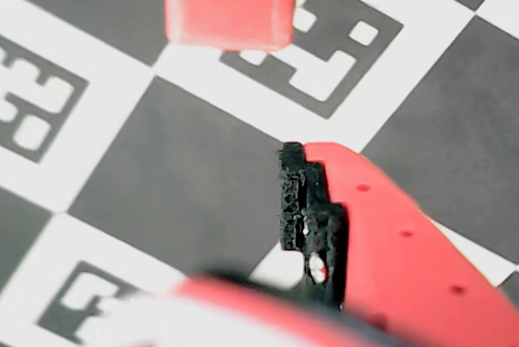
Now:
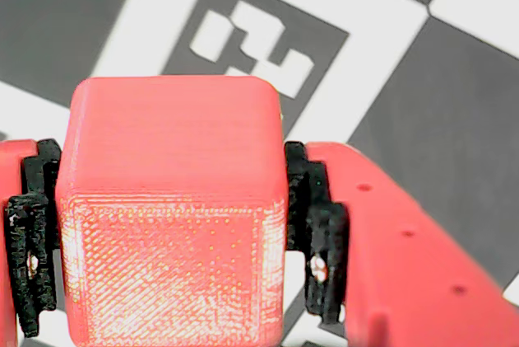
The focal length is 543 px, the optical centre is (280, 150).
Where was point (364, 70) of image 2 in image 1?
out of view
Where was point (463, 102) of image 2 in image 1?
out of view
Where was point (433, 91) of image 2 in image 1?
out of view
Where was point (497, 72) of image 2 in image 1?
out of view
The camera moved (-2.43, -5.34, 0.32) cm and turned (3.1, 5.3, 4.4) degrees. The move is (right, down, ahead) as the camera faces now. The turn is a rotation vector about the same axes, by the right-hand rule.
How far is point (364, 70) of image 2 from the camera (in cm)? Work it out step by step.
In image 1: out of view, so can't triangulate
Estimated depth ~ 18.0 cm
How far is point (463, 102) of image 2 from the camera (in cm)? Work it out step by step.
In image 1: out of view, so can't triangulate
Estimated depth ~ 18.5 cm
